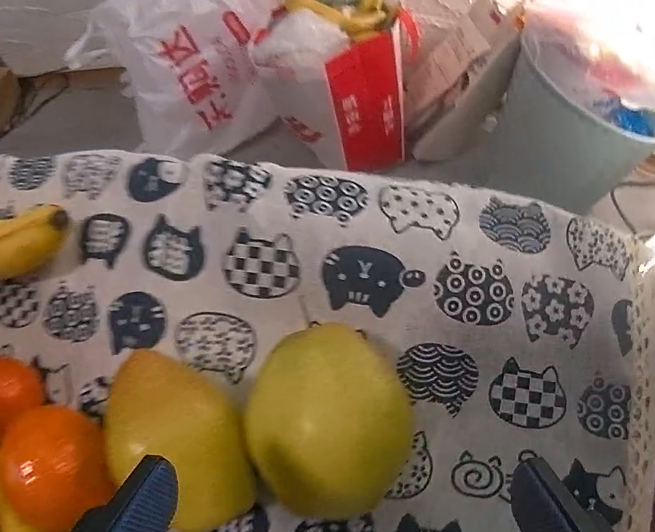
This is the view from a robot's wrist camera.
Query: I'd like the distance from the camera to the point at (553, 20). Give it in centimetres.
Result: It's roughly 45.5 cm from the lens.
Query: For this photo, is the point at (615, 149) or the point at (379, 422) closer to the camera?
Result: Pretty sure it's the point at (379, 422).
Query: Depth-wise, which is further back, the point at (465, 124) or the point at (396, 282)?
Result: The point at (465, 124) is farther.
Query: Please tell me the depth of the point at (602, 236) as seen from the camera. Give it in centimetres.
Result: Around 21.5 cm.
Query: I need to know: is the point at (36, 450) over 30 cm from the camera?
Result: no
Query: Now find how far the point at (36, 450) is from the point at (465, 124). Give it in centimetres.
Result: ~67.7 cm
